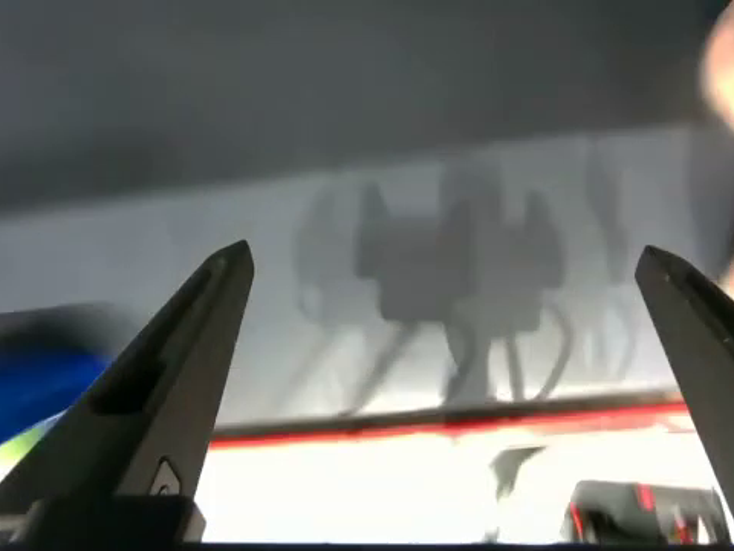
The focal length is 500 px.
Q: What's the camera depth reading for the spot at (603, 176) in centimetres? Format: JSON
A: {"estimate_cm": 25.8}
Q: Distance of the spot at (696, 57) from the lens in centimetres? Format: JSON
A: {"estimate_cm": 25.4}
Q: From this vantage point, how far off is the spot at (352, 501) in centimetres? Format: JSON
A: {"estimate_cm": 27.2}
Q: How far away does the spot at (141, 61) sit from the point where this was shot in centimetres? Format: JSON
A: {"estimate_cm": 31.3}
